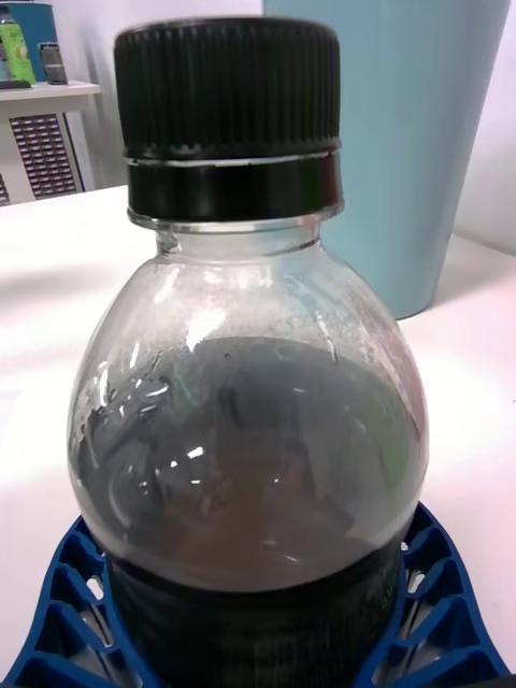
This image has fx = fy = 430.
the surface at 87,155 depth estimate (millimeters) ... 2480
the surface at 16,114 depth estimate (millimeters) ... 1185
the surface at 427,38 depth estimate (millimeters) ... 224
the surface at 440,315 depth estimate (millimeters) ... 344
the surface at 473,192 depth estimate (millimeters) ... 456
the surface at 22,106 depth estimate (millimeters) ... 1174
